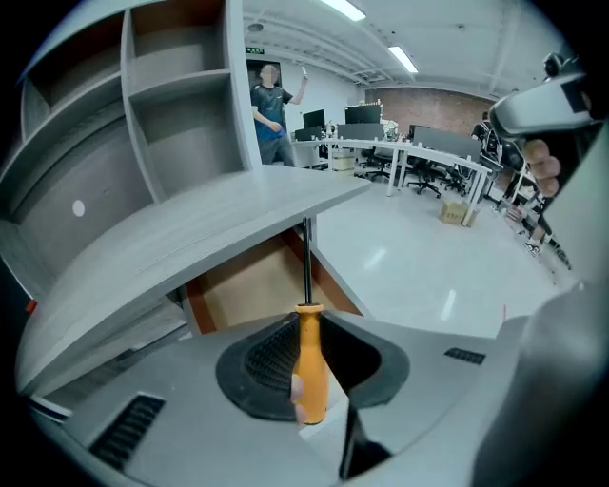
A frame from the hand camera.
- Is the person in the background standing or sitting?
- Standing
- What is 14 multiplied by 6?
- 84
- Is the grey wood-grain desk at pixel (210, 224) less than 10 centimeters out from the lens? Reply YES or NO.
- NO
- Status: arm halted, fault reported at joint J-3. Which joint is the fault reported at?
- J-3
- How far is the open wooden drawer at pixel (243, 290) from where the picture was taken?
- I'd estimate 20.5 centimeters.
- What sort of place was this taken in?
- An office or workshop-like room
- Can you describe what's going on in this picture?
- A wide-angle view shows a gripper with an orange-handled screwdriver in front of a grey wood-grain desk with shelves, while a person stands in the office behind.
